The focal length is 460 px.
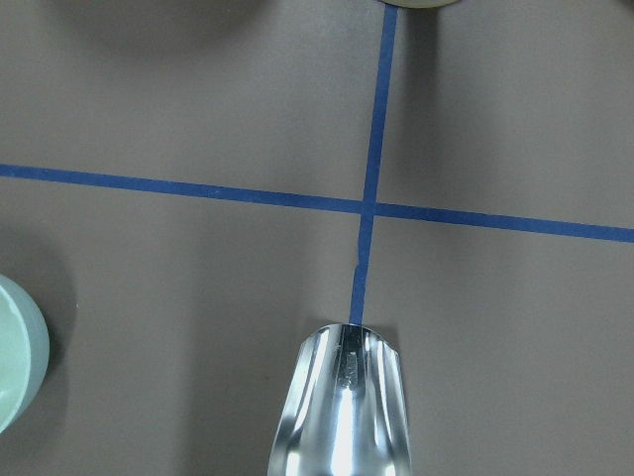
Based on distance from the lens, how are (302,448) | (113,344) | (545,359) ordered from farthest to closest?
(113,344) > (545,359) > (302,448)

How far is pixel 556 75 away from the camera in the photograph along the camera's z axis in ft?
1.129

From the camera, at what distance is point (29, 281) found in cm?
36.8

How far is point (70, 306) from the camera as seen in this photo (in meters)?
0.365

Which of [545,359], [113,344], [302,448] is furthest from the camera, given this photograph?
[113,344]

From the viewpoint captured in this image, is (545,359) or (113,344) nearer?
(545,359)

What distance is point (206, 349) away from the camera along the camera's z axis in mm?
357

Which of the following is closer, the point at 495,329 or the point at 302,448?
the point at 302,448

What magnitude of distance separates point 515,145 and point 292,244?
0.184m

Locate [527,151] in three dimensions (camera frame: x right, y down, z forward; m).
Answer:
(0.157, -0.064, 0.344)

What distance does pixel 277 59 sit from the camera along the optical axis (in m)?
0.358

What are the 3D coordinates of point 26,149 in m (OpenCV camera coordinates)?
(-0.237, -0.071, 0.370)

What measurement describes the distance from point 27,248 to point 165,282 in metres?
0.118

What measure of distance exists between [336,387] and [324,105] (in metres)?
0.211

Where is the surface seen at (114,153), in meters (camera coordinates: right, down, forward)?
(-0.163, -0.066, 0.365)

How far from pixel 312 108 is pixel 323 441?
0.245 m

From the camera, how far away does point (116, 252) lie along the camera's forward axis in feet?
1.193

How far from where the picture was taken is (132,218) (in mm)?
363

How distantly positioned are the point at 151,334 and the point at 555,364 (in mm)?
308

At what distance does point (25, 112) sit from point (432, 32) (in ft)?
1.085

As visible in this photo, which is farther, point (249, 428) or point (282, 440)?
point (249, 428)

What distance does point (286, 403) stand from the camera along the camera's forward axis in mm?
332

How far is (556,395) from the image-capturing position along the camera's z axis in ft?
1.112
